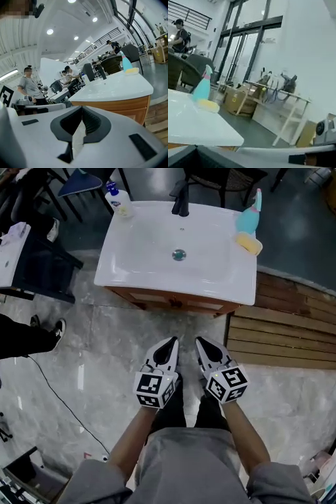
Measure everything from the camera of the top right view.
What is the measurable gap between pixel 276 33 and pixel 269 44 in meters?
0.342

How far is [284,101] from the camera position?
208.3 centimetres

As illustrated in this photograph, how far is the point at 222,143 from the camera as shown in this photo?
32.3 cm

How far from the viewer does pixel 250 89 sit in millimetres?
2523

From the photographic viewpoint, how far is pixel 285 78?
6.611 ft

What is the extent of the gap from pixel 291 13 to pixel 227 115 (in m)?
2.731

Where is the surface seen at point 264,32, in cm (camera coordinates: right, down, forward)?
(45.7, -160.1, 382.9)

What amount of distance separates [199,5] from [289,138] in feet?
22.259

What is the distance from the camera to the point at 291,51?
2.700 metres

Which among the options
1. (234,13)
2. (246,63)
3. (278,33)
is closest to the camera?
(278,33)

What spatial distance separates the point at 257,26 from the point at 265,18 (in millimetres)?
344

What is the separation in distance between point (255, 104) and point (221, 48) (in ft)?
11.468

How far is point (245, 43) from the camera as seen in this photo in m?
4.279

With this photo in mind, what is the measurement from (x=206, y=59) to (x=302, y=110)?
5.911 ft

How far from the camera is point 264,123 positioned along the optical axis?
8.150 feet

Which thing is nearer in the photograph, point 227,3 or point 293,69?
point 293,69

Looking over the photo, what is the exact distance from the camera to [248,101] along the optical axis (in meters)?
2.571

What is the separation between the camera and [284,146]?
1837 millimetres

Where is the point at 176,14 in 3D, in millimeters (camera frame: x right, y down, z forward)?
(-3375, -3584, 4588)

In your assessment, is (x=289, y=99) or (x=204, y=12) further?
(x=204, y=12)

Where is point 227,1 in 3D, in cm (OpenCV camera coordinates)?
(-89.0, -406.0, 529.8)

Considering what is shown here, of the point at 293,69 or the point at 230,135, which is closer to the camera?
the point at 230,135

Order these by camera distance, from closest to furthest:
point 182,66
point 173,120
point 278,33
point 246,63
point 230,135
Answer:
1. point 173,120
2. point 230,135
3. point 182,66
4. point 278,33
5. point 246,63
